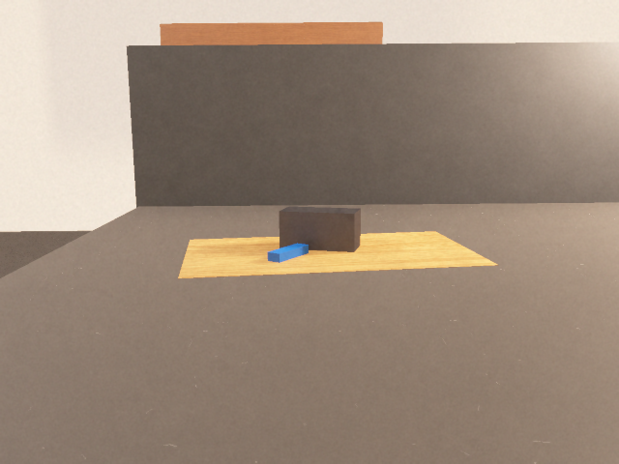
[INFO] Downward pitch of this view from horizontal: 11 degrees
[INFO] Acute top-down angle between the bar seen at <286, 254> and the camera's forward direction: 34 degrees
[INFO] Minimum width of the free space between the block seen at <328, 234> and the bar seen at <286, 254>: 1.4 centimeters
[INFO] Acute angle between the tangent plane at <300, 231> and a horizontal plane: 90 degrees
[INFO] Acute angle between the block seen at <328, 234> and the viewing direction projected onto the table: 75 degrees
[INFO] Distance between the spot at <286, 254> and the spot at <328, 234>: 8.9 centimeters
